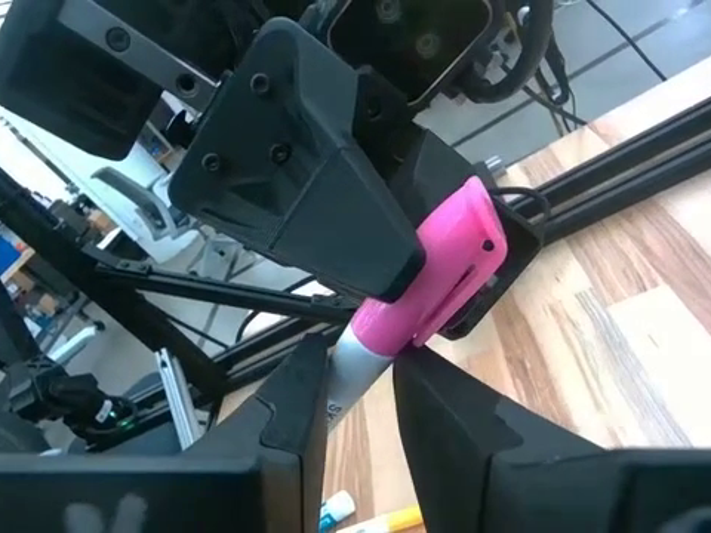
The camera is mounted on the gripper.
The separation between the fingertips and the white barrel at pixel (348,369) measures 0.009 metres.
